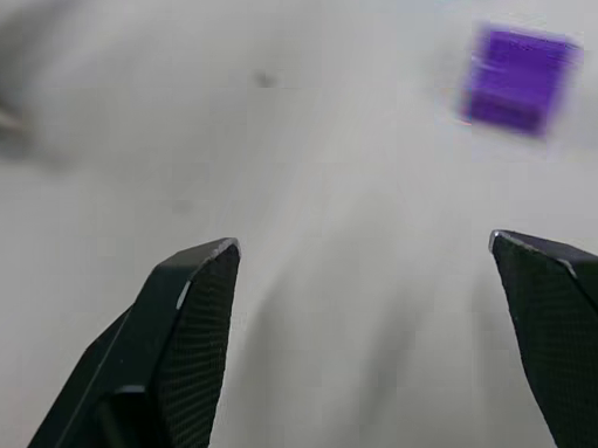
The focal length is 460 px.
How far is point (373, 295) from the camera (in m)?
0.14
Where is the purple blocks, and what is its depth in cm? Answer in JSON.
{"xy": [517, 77], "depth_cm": 15.7}
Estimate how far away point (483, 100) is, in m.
0.16
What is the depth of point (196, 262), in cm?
7.8
